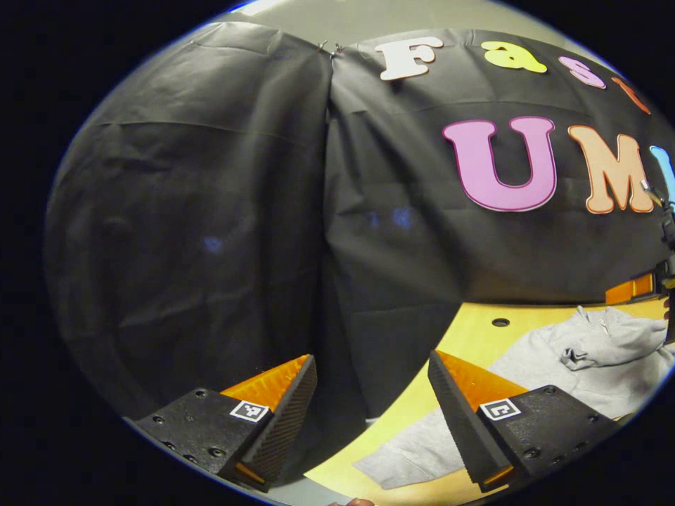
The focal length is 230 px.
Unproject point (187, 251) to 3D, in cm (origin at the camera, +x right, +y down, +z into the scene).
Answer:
(-25.8, -0.4, 32.2)

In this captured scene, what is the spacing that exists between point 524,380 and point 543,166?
57.3cm

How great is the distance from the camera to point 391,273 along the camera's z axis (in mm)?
656

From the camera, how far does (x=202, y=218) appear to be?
1.131ft

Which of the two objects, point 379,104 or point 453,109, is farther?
point 379,104

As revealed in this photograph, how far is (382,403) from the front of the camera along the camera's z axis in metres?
0.714

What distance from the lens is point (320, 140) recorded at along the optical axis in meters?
0.619

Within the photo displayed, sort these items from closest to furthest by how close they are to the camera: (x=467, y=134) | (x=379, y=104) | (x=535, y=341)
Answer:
(x=535, y=341) < (x=467, y=134) < (x=379, y=104)

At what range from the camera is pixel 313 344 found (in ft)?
1.851

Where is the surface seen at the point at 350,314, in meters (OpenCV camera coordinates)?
(0.038, 0.224, 0.697)

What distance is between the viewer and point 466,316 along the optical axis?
53.9 cm

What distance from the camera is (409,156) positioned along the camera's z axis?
584 millimetres

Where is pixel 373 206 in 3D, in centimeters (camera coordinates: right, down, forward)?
(10.6, -16.0, 65.3)

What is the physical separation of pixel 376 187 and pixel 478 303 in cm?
52.8

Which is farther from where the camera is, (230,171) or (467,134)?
(467,134)

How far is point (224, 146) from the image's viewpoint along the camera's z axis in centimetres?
36.6

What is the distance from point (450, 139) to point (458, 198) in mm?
201

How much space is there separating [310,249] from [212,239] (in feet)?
0.905

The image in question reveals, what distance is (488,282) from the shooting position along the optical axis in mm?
554

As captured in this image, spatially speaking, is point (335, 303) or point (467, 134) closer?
point (467, 134)

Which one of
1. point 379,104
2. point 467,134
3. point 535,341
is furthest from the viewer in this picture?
point 379,104

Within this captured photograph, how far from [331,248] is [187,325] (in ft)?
1.549

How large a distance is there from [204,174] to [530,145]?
2.506ft
